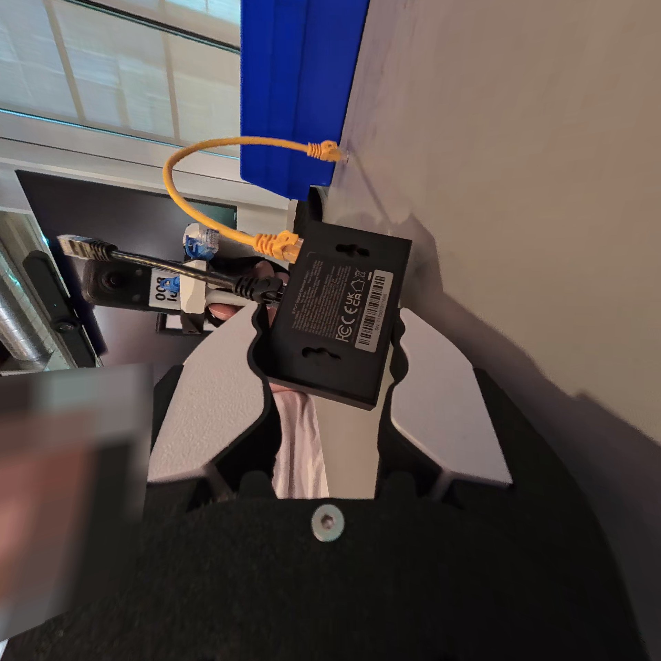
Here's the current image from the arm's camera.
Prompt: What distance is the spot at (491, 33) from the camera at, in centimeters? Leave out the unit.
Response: 11.1

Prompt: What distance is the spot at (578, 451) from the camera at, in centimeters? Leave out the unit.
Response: 7.7

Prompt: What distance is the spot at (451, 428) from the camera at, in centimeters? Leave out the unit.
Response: 7.0

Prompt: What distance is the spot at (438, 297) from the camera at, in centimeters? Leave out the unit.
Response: 13.7

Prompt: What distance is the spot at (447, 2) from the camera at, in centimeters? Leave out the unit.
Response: 13.8

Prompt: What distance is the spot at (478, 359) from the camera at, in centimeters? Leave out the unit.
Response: 11.2

